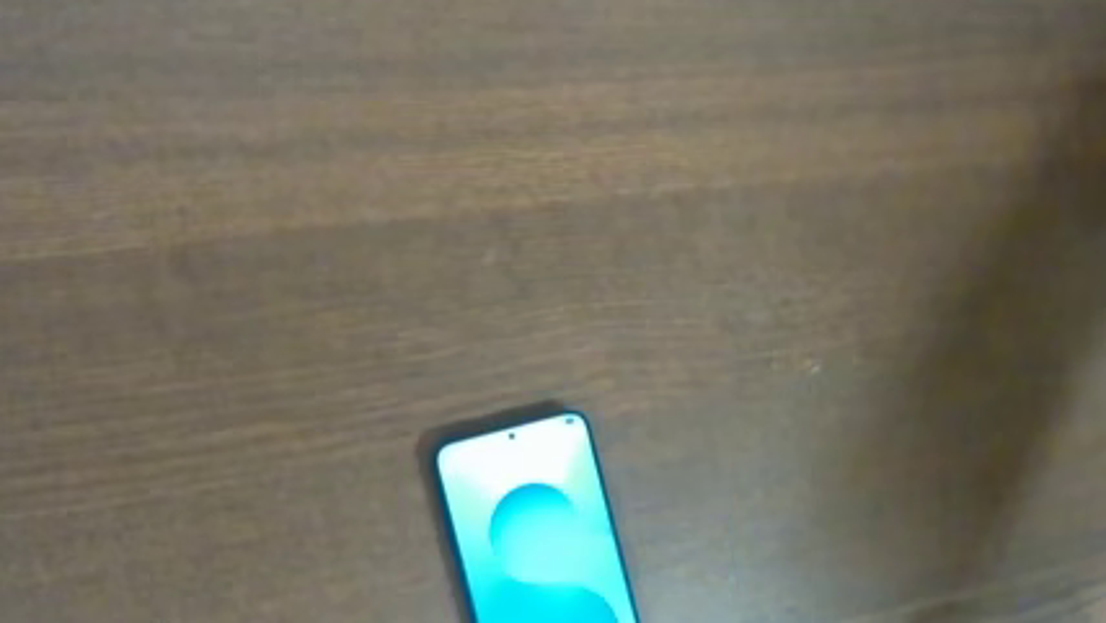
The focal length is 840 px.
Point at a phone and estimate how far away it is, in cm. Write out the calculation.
Position in the image: (531, 526)
Endpoints: (474, 617), (627, 577)
Apparent size = sqrt((627 - 474)^2 + (617 - 577)^2) = 158 px
Actual size: about 7.3 cm
Distance from the camera = focal length * actual size / apparent size = 840 * 7.3 / 158 = 38.8 cm
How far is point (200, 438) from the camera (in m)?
0.352
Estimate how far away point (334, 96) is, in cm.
38.7
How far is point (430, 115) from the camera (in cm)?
40.0
